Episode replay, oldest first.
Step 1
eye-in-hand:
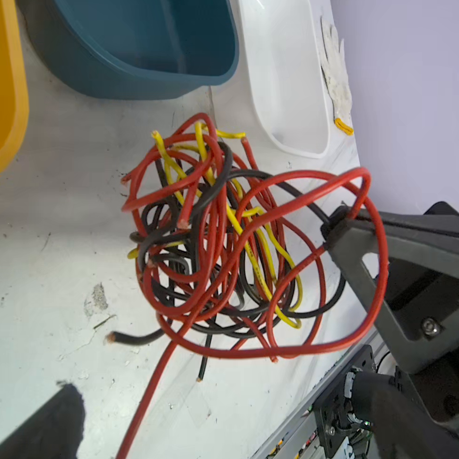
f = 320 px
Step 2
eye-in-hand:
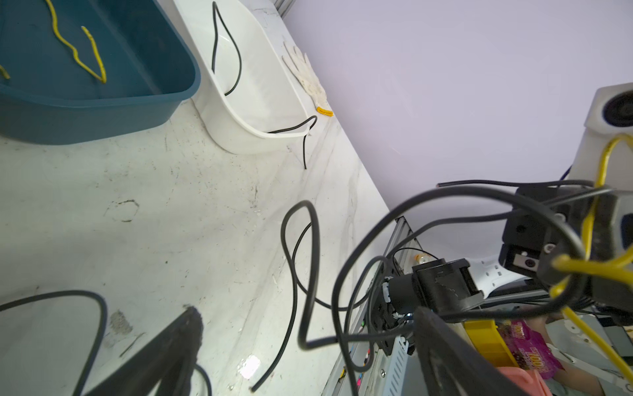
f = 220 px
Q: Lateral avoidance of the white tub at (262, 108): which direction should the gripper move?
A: Right
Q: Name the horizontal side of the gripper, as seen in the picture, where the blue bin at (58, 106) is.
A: Left
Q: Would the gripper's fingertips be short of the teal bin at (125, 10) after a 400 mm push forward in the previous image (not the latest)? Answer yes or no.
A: No
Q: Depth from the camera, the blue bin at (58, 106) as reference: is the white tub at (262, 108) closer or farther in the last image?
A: Farther
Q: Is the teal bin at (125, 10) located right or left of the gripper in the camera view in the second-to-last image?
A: Left
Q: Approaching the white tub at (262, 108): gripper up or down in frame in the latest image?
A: Up
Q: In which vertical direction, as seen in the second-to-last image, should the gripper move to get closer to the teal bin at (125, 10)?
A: Up
